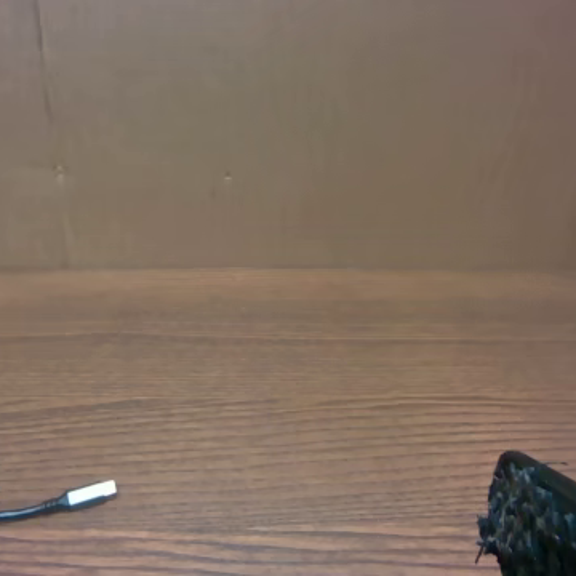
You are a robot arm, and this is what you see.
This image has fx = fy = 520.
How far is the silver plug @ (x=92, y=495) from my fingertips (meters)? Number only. 0.253
